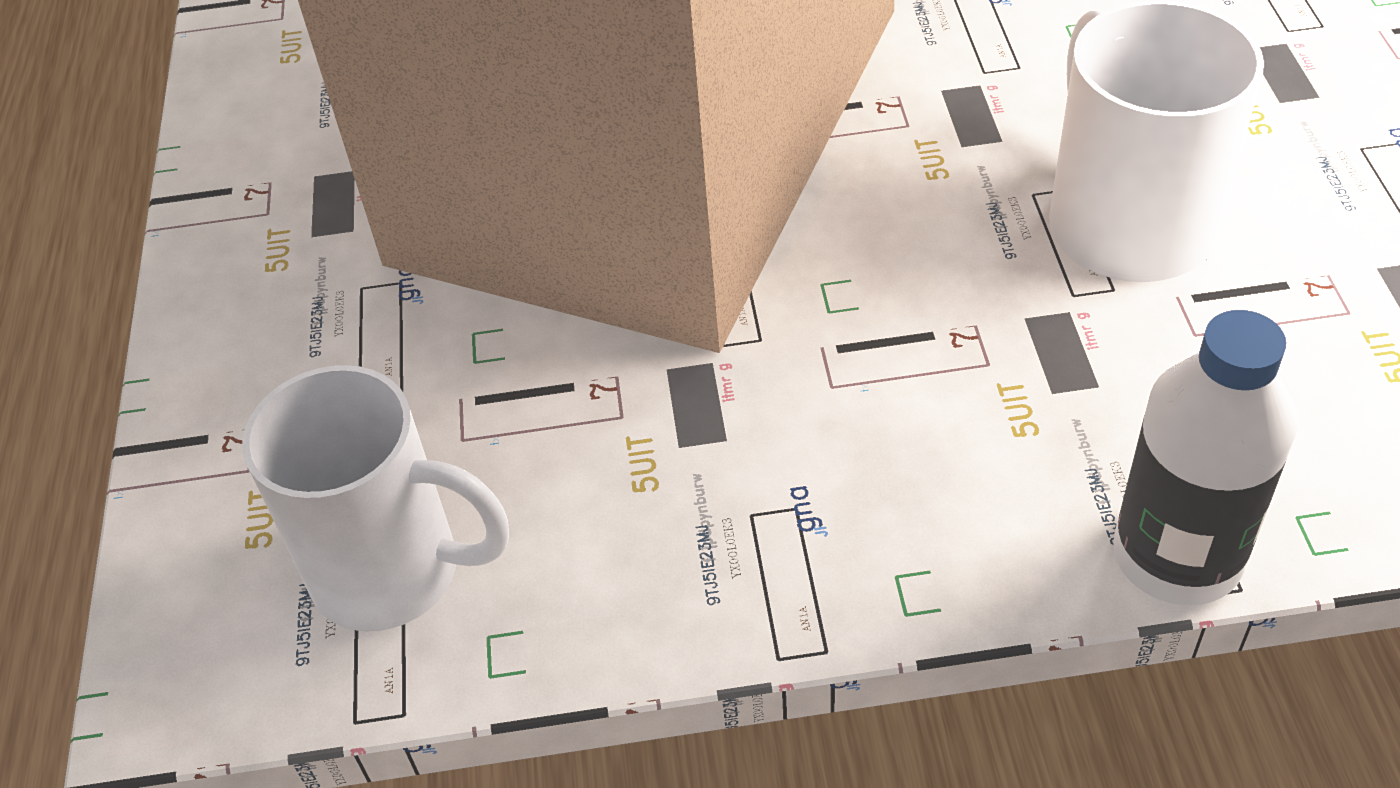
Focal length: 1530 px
Comparing point (1131, 210) with the bottle @ (1207, 463), the nearer to the camera is the bottle @ (1207, 463).
From the lens, the mug @ (375, 521) is about 0.64 meters away.
Relative to the camera, point (646, 67) sits at a depth of 0.66 meters.
The estimated distance from the bottle @ (1207, 463) to the mug @ (375, 521) is 0.34 meters.
Comparing point (78, 297) with point (1157, 453), the object at greater depth is point (78, 297).
